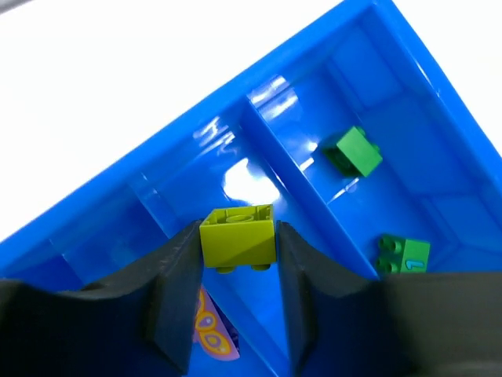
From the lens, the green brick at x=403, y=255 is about 8.4 in away.
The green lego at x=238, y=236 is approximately 1.2 in in width.
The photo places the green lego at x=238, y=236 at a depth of 5.1 in.
